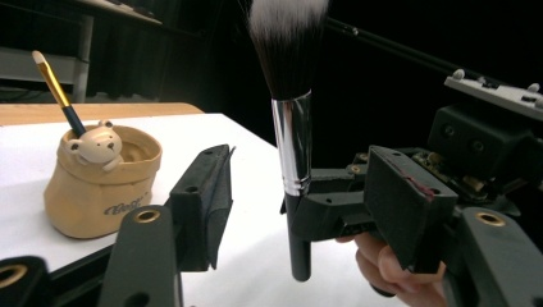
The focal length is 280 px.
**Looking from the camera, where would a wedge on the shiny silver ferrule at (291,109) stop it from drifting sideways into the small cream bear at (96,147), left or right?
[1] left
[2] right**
1

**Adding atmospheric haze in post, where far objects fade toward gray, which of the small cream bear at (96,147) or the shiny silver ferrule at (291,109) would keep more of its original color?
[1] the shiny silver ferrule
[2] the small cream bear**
1

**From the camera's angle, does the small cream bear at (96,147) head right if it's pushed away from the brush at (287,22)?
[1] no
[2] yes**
1

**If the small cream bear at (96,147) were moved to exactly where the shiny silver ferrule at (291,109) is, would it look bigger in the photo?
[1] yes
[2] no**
1

